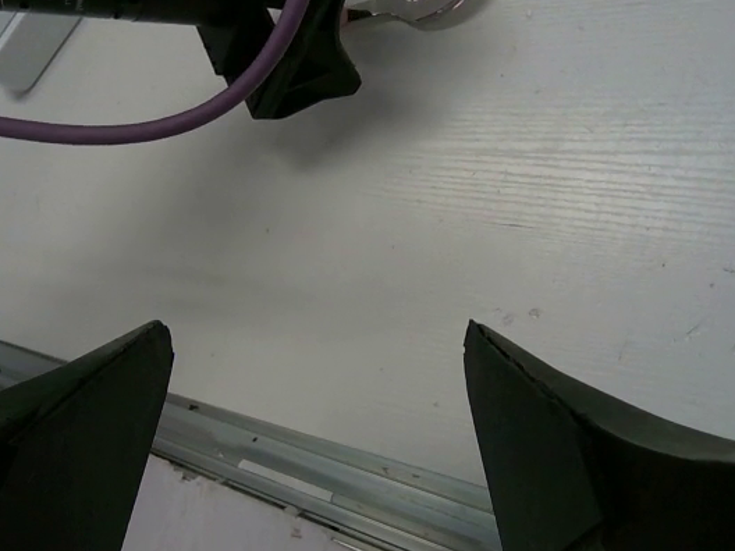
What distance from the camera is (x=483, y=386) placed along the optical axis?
0.429 ft

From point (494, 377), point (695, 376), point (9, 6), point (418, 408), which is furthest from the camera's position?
point (418, 408)

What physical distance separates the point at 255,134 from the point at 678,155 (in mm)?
273

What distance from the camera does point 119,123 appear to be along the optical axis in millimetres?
453

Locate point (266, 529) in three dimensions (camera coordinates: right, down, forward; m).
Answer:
(-0.069, 0.174, 0.368)

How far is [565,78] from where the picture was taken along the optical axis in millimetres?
322

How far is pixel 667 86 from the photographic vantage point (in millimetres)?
303

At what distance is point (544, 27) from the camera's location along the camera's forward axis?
32.9 cm

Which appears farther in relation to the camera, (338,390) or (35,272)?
(35,272)

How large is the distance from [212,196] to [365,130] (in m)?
0.130

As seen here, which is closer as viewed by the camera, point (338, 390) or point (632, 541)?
point (632, 541)

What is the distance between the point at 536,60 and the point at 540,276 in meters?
0.129

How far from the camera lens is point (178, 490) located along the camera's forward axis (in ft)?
1.307

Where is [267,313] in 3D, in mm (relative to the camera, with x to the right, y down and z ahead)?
(-71, 27, 386)

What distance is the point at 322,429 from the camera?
0.365 metres

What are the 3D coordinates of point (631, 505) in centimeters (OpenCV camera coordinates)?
(3.2, 2.8, 6.7)

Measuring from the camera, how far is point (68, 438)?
9.0 centimetres

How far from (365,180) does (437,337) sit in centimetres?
11.4

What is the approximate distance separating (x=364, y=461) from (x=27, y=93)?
0.462 meters

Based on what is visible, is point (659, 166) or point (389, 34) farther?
point (389, 34)

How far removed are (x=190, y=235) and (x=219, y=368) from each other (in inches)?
4.12

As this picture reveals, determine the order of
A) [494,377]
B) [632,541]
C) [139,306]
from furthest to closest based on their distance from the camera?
[139,306], [494,377], [632,541]

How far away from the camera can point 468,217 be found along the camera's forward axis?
1.109ft
